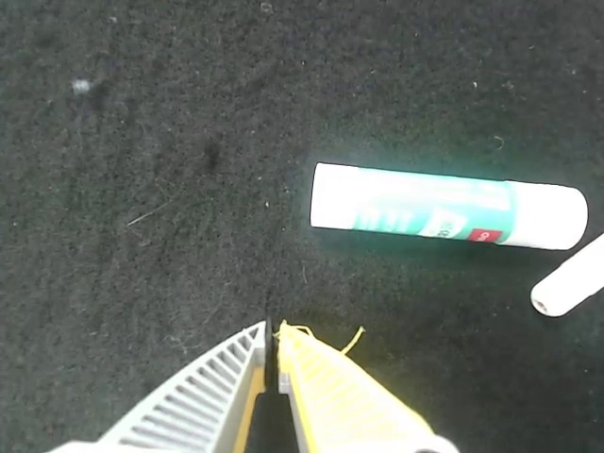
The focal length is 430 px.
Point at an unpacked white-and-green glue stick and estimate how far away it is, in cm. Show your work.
Location: (444, 206)
Opposite edges: (446, 238), (452, 177)
Span in the image = sqrt((452 - 446)^2 + (238 - 177)^2) = 61 px
Real span ≈ 1.7 cm
Depth = focal length * real span / span in the image = 430 * 1.7 / 61 = 12.0 cm
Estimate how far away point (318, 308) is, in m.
0.130
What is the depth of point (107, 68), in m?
0.140
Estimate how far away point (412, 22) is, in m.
0.147
